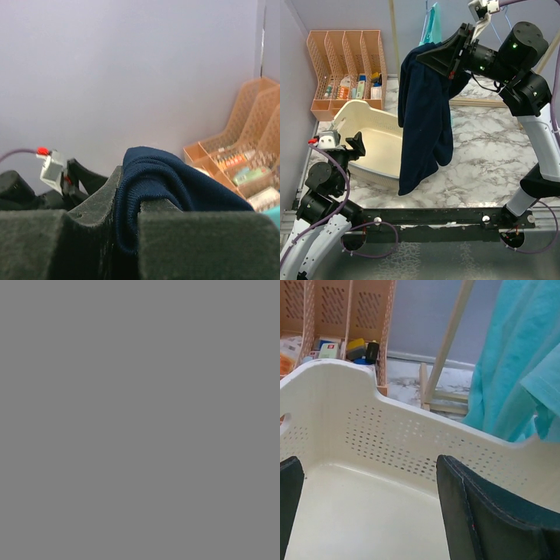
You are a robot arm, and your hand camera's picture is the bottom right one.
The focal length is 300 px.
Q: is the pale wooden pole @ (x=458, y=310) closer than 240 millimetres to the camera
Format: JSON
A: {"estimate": false}
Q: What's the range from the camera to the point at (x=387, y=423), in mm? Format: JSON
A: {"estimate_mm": 403}
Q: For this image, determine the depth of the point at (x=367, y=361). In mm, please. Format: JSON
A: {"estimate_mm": 655}
